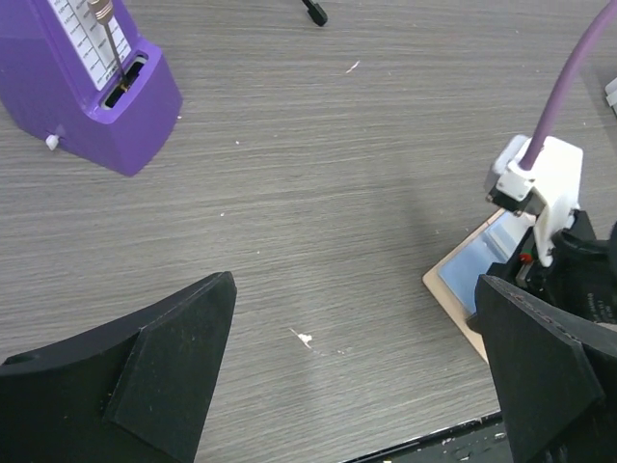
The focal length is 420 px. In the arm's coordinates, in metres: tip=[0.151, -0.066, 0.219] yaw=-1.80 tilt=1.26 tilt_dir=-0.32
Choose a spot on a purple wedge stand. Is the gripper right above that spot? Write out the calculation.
Purple wedge stand: pixel (50, 95)
Going straight down, the gripper lands at: (281, 346)
Gap right in the picture ≈ -0.177 m
Gap up in the picture ≈ 0.153 m
Picture right, in the arm's axes = (cos(yaw), sin(yaw)) = (cos(-1.80), sin(-1.80)) = (-0.227, -0.974)
Picture up, in the arm's axes = (-sin(yaw), cos(yaw)) = (0.974, -0.227)
Move = gap right × picture right + gap up × picture up = -0.177 × (-0.227, -0.974) + 0.153 × (0.974, -0.227) = (0.189, 0.138) m
Goal = tip + move = (0.151, -0.066) + (0.189, 0.138) = (0.340, 0.072) m
Distance to move = √(0.189² + 0.138²) = 0.234 m
Lined up (within 0.02 m)? 0.234 ≥ 0.02, so no
